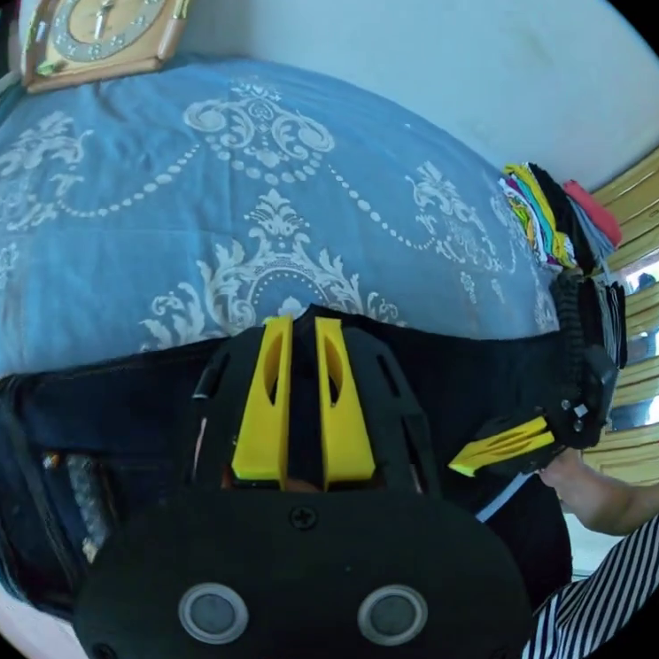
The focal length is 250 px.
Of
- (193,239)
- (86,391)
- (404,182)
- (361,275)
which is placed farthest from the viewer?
(404,182)

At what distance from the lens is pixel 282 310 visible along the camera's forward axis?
358mm

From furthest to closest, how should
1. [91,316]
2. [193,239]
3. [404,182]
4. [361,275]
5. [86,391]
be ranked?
[404,182] > [361,275] > [193,239] > [91,316] > [86,391]

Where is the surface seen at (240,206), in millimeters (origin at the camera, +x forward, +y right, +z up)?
(372, -146, 208)

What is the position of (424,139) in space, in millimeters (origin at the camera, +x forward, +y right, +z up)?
(747, 378, 707)

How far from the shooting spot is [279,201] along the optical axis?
0.407 m

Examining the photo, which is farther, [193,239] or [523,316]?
[523,316]

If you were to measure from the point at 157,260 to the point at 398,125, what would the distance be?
2.910 ft

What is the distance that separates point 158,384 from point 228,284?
0.175m

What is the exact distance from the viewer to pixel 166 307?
288 mm

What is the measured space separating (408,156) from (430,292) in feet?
1.556

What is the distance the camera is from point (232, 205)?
1.201 ft

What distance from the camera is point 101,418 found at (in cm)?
17.0

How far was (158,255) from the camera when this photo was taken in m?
0.296

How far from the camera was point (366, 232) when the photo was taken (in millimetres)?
472

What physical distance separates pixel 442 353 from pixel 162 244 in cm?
50.6

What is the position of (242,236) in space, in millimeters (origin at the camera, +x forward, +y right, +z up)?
(361, -135, 148)

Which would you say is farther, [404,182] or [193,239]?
[404,182]

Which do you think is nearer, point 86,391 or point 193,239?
point 86,391

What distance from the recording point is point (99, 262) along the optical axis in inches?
9.93

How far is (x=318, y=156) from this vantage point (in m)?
0.482

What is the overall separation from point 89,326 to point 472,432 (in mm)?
668
